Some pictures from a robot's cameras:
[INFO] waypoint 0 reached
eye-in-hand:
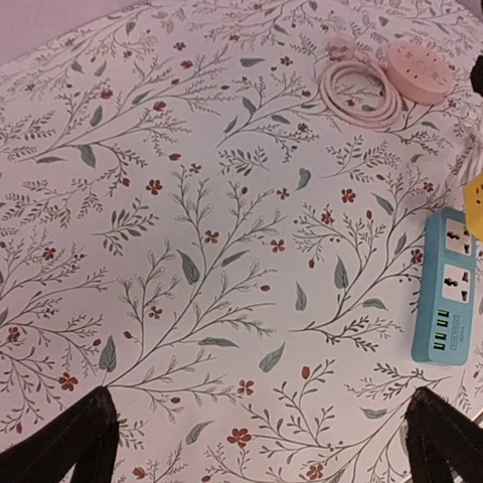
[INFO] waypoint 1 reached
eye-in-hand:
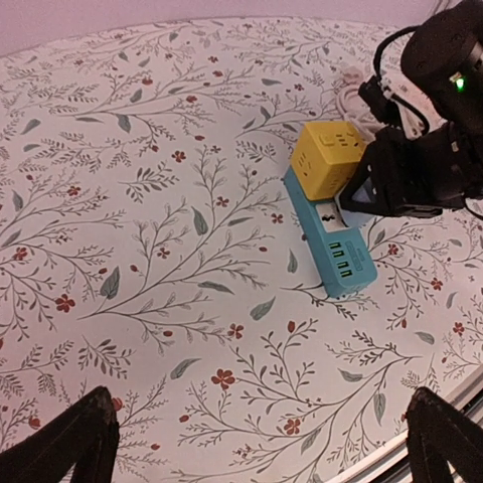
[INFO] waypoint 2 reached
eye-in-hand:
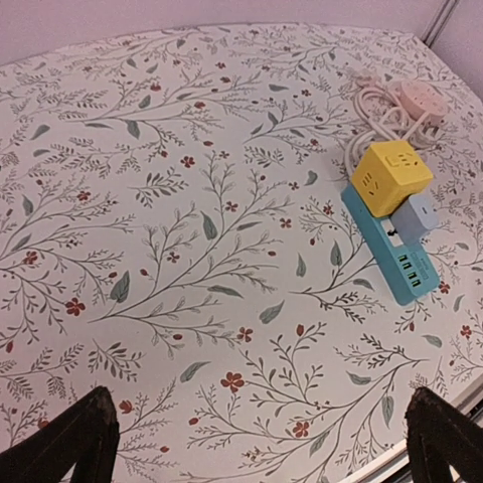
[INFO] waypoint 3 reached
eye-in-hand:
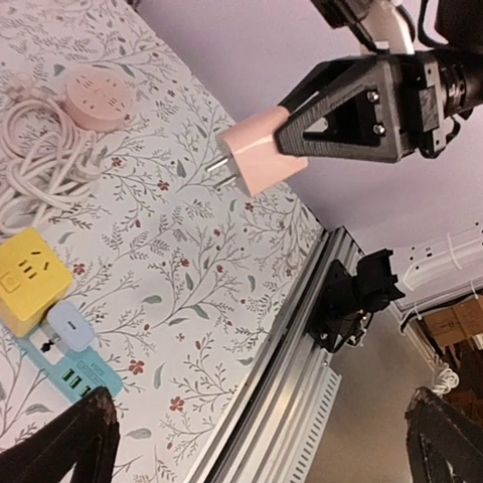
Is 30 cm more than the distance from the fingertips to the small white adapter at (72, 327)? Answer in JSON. {"answer": true}
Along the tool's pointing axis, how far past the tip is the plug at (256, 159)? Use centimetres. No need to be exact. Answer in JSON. {"answer_cm": 13}
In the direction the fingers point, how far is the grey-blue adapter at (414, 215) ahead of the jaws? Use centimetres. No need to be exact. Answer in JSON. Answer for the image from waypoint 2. {"answer_cm": 25}
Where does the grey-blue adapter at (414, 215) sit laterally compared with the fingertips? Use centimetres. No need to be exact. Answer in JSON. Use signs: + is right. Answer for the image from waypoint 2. {"right_cm": 16}
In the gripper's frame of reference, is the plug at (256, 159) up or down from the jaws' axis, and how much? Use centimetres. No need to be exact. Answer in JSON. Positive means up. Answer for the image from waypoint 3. {"up_cm": 5}
